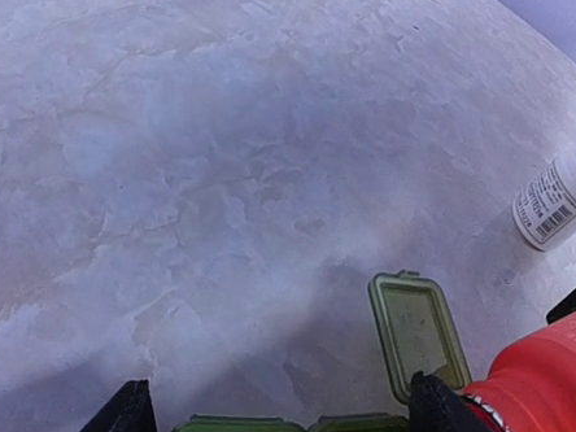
(1) When the small white bottle seen at (574, 187) and the lid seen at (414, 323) are slid together sideways, which edge of the lid makes contact, right or left?
Solution: right
(2) If your eyes travel down the frame, which of the lid or the small white bottle seen at (574, 187) is the final one they meet?
Solution: the lid
(3) In the camera image, which one lacks the other on its right side: the lid or the small white bottle seen at (574, 187)?
Solution: the small white bottle
